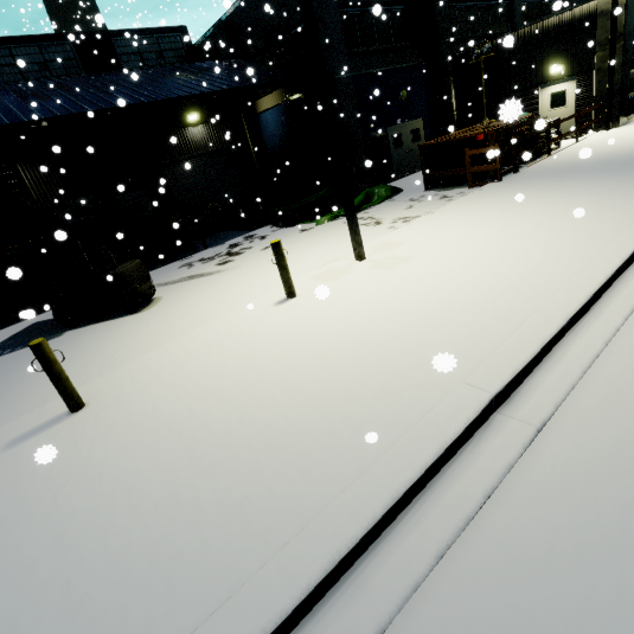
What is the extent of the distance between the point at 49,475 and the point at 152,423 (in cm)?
118

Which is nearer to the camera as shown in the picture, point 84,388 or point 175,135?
point 84,388

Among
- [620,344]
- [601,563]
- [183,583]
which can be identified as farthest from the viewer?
[620,344]

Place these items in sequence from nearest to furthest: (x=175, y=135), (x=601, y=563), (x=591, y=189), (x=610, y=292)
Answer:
(x=601, y=563) → (x=610, y=292) → (x=591, y=189) → (x=175, y=135)

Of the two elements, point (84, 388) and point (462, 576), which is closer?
point (462, 576)

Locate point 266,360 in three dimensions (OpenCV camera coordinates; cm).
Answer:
(-74, 63, 548)

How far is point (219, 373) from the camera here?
5477 mm

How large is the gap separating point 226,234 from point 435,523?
16.9m

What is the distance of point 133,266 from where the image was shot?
9.67 m

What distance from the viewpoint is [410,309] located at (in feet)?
19.0

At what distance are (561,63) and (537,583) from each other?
2172cm

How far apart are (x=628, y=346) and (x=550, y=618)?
320 centimetres

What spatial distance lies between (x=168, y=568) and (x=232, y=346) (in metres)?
3.60

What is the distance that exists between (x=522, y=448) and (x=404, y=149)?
65.6ft

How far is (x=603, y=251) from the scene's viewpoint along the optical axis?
19.3 ft

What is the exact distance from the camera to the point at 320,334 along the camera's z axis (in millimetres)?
5791

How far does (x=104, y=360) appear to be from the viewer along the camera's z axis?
24.4ft

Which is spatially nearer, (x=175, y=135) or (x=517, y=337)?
(x=517, y=337)

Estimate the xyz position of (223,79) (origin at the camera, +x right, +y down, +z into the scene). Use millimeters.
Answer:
(-4110, -10391, 16411)

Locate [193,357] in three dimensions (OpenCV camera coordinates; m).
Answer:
(-2.03, 0.66, 6.21)

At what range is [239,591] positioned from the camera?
8.48 feet

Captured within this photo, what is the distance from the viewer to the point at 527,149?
47.1 ft

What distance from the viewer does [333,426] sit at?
3886 millimetres
